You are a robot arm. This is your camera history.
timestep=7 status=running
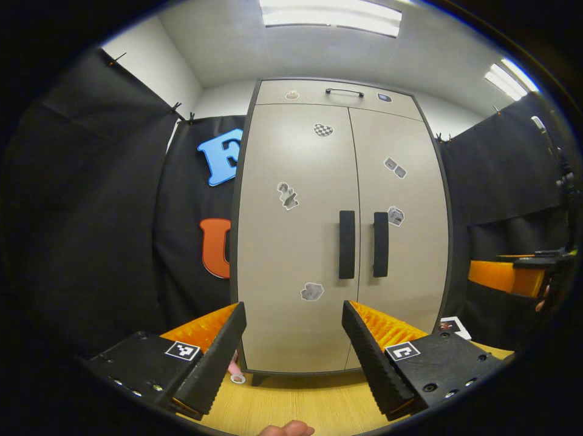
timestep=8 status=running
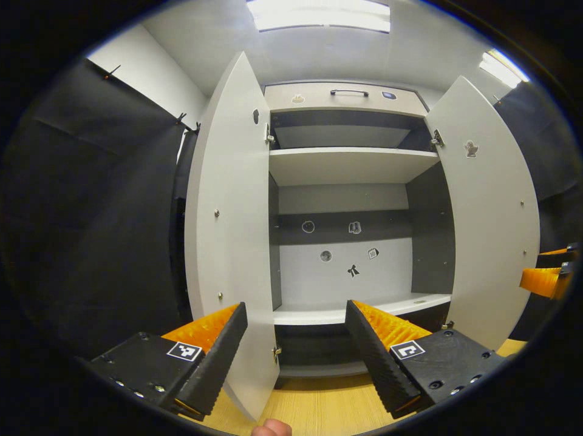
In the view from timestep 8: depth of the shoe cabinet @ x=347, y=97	15.9 inches.
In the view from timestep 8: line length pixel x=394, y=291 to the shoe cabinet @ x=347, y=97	28.9 inches.
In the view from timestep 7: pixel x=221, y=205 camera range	32.2 inches.
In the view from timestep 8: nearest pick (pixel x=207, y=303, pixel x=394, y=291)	Pixel x=207, y=303.
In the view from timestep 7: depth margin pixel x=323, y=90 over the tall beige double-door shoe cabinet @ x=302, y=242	2.4 inches.
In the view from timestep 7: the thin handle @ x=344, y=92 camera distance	16.5 inches.
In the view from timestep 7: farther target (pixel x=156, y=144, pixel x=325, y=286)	Pixel x=156, y=144.
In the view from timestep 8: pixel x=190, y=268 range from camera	5.9 inches.
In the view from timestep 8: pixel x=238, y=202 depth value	9.9 inches.
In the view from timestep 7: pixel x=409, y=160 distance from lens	14.5 inches.
